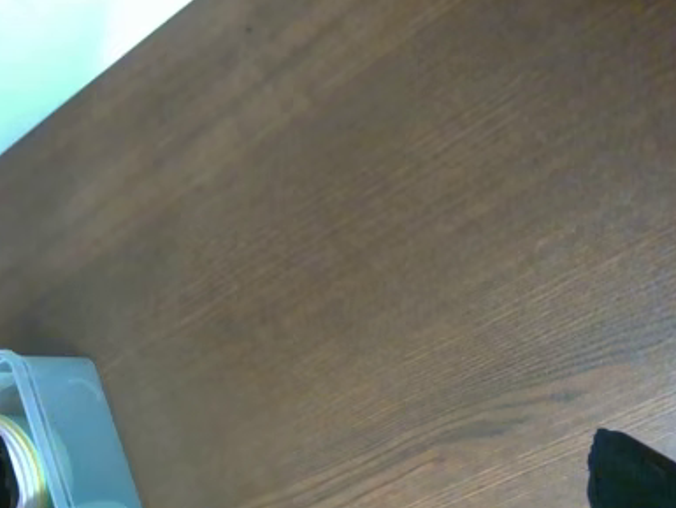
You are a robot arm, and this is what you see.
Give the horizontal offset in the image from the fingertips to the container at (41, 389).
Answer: left by 0.177 metres
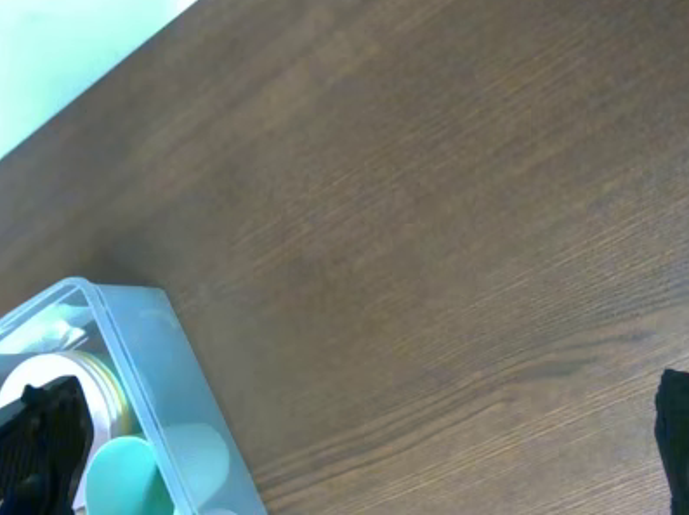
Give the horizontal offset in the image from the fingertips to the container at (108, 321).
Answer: left by 0.180 metres
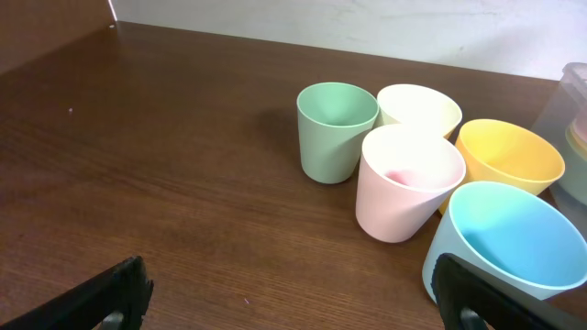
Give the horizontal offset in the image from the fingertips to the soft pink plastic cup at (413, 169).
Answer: right by 0.108 metres
